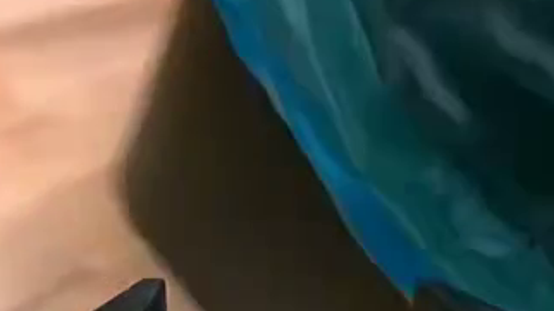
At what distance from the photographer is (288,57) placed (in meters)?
0.12

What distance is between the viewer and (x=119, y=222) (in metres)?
0.26

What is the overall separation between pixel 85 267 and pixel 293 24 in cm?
17.2

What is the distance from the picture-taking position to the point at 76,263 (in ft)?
0.80

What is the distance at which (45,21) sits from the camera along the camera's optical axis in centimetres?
28.9

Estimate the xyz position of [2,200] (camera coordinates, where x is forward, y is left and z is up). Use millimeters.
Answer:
(239, 122, -20)

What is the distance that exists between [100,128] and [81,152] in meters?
0.02

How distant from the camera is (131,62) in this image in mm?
307

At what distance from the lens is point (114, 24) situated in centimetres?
31.2

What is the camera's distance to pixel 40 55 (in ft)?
0.92

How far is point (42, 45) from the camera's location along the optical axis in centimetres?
28.2

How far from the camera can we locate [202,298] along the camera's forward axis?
0.829 feet

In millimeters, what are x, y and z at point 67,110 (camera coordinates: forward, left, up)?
(275, 105, 22)

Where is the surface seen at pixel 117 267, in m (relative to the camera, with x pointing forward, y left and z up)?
(0.254, 0.075, -0.052)

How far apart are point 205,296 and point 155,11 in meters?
0.17

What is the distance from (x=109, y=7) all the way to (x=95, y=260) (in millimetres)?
147

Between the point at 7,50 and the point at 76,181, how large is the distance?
7.4 cm
